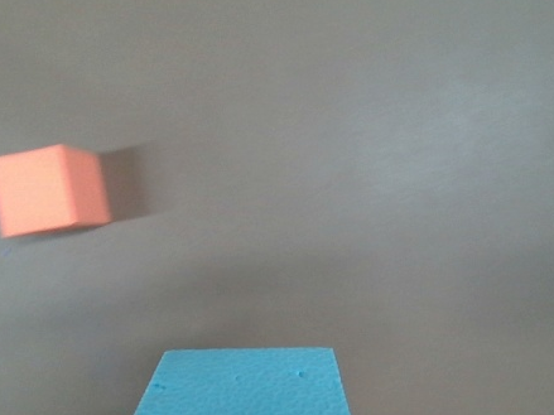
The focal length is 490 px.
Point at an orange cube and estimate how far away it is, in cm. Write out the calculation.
Location: (46, 191)
Endpoints: (40, 149), (56, 230)
Size in pixels = sqrt((56 - 40)^2 + (230 - 149)^2) = 83 px
Actual size ≈ 6.1 cm
Depth = focal length * actual size / size in pixels = 490 * 6.1 / 83 = 36.0 cm
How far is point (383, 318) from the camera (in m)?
0.42
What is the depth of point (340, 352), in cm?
42.3
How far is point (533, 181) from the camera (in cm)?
39.4
